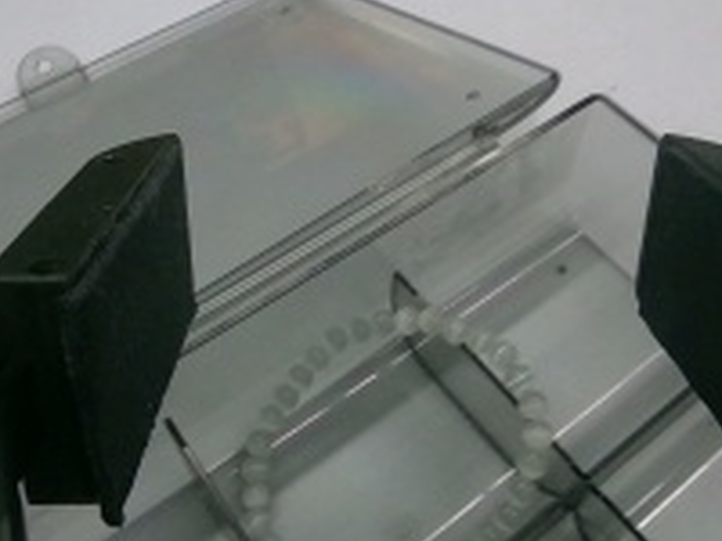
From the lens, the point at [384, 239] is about 17 centimeters away.
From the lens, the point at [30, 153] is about 23 centimeters away.
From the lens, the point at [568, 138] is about 19 centimeters away.
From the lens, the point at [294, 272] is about 16 centimeters away.
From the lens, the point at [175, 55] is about 25 centimeters away.
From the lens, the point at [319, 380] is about 19 centimeters away.
